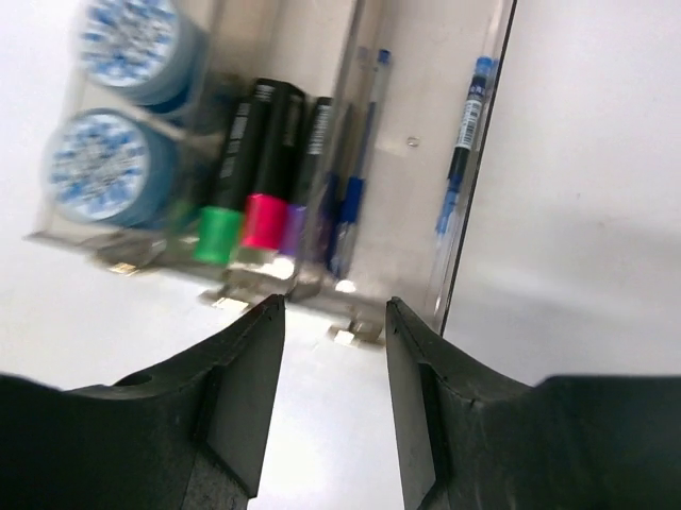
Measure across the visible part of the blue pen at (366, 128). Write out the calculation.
Actual size ≈ 15.1 cm
Edge pixels: (337, 277), (382, 49)
Size in the image = sqrt((382 - 337)^2 + (277 - 49)^2) = 232 px
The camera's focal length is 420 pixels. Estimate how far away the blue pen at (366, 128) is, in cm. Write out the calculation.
Depth = focal length * actual size / size in the image = 420 * 15.1 / 232 = 27.3 cm
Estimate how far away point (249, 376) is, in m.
0.099
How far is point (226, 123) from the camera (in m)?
0.265
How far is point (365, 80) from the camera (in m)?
0.268
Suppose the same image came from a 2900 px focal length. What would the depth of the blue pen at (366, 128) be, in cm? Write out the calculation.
Depth = focal length * actual size / size in the image = 2900 * 15.1 / 232 = 188.8 cm
